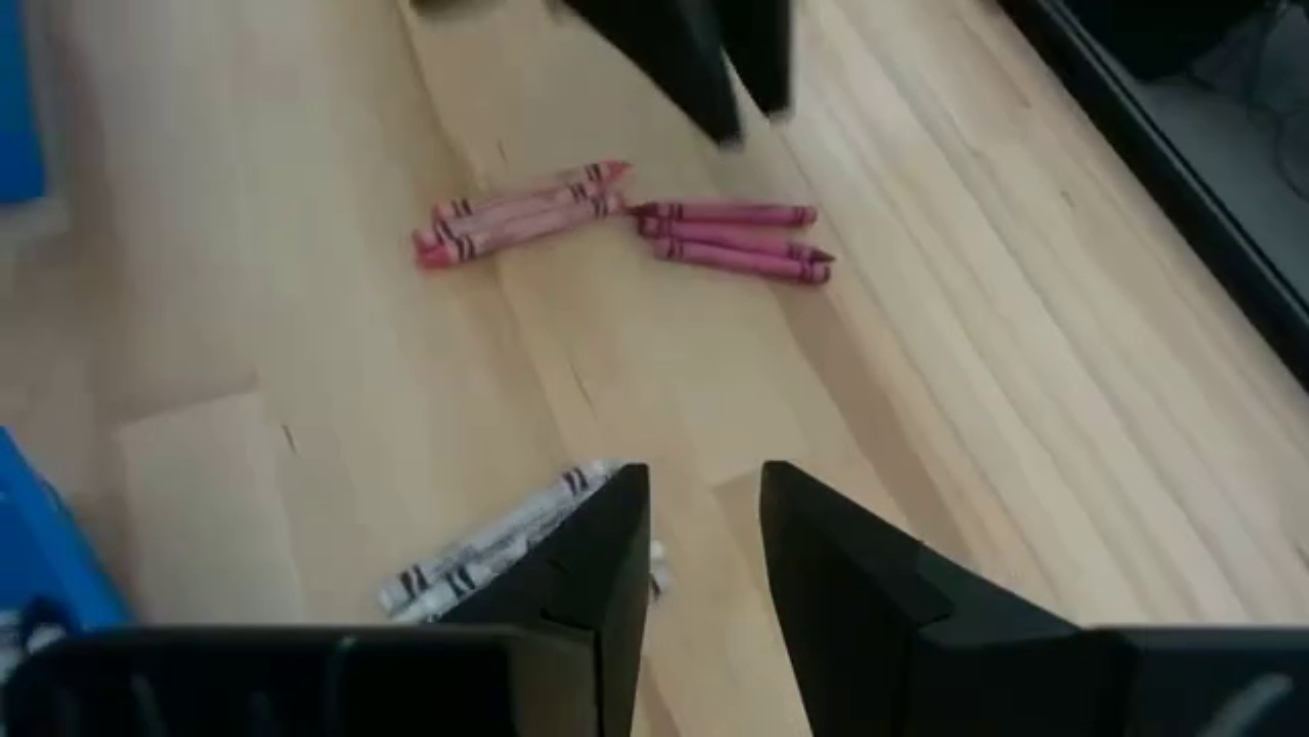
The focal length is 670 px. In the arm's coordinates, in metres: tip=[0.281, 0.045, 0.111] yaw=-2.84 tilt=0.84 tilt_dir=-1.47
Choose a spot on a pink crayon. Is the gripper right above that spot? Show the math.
Pink crayon: at (710, 234)
Spot straight below the gripper: (601, 594)
Offset right in the picture ~ 0.042 m
Offset up in the picture ~ 0.156 m
Picture right, in the arm's axes = (cos(yaw), sin(yaw)) = (cos(-2.84), sin(-2.84)) = (-0.955, -0.297)
Picture up, in the arm's axes = (-sin(yaw), cos(yaw)) = (0.297, -0.955)
Move = offset right * picture right + offset up * picture up = 0.042 * (-0.955, -0.297) + 0.156 * (0.297, -0.955) = (0.006, -0.161) m
New position = tip + move = (0.281, 0.045) + (0.006, -0.161) = (0.287, -0.116) m
Length of the move = sqrt(0.006**2 + (-0.161)**2) = 0.161 m
Lined up (within 0.02 m)? 0.161 >= 0.02, so no
